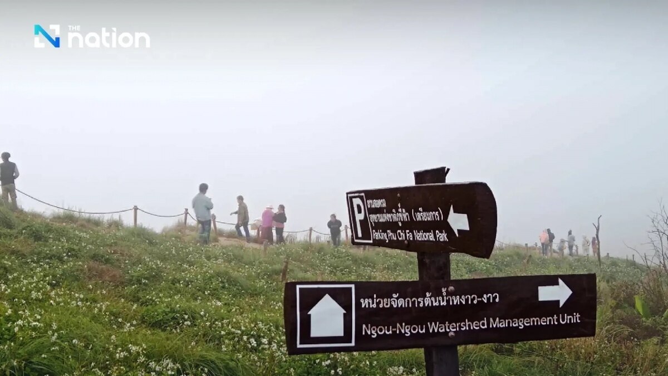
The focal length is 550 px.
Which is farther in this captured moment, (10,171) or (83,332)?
(10,171)

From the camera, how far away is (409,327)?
287cm

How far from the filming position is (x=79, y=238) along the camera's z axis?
11.2 metres

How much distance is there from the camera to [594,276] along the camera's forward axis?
10.2 feet

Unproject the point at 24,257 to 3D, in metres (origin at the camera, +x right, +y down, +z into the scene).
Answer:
(-5.29, 1.18, 9.41)

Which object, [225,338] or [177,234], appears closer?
[225,338]

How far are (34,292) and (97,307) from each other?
1.09 meters

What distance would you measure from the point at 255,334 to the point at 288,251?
897 cm

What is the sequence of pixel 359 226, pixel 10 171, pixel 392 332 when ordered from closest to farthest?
pixel 392 332
pixel 359 226
pixel 10 171

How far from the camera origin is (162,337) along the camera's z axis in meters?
5.90

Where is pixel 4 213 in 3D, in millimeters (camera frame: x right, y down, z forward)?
(-7008, 532, 11688)

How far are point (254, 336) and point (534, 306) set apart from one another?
13.1 feet

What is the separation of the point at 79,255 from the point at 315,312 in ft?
27.7

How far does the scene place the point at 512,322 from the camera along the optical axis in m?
2.98

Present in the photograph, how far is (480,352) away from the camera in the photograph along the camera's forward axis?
6375mm

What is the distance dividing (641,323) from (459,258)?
712 cm

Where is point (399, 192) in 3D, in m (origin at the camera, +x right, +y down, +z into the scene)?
(0.39, 0.03, 3.29)

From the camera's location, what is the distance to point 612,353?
6.64 meters

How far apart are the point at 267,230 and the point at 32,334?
1280 centimetres

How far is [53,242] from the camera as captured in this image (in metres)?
10.4

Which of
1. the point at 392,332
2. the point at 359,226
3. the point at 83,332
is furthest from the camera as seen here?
the point at 83,332

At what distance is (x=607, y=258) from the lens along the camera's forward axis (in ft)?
78.1
